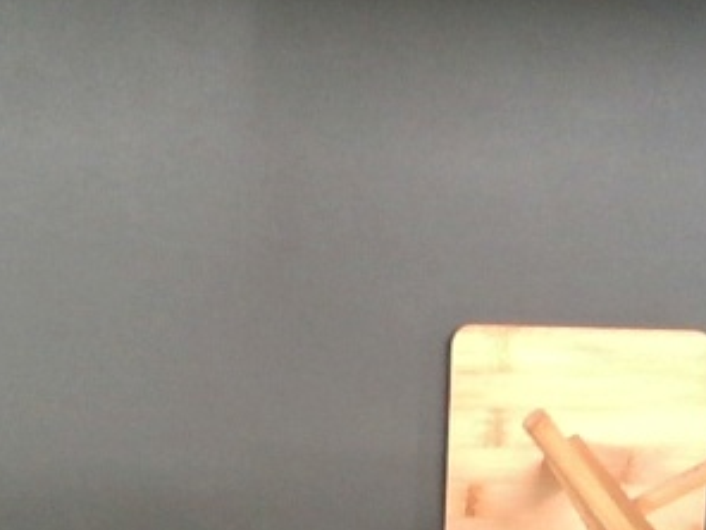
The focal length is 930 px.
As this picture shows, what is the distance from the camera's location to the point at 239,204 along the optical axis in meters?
0.570

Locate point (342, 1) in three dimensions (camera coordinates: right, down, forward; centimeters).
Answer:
(-0.6, -15.5, 56.6)

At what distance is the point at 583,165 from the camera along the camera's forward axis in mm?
559

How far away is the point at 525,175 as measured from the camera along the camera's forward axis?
560 mm

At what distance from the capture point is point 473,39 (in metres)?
0.561

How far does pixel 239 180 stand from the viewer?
0.570 metres

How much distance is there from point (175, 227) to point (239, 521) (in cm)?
18.7

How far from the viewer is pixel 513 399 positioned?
55.3 centimetres

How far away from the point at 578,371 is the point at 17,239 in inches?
13.86

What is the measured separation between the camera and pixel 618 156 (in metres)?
0.557

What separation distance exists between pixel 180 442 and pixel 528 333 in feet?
0.742

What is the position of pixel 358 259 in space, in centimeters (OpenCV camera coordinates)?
(0.4, -0.3, 56.7)

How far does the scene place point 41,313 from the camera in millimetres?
578

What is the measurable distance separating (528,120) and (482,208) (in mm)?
59

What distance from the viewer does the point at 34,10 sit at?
57.6 cm

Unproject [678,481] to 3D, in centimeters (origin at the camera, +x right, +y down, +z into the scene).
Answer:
(15.0, 10.0, 41.2)

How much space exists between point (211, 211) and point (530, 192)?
0.636 feet

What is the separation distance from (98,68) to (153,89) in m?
0.035
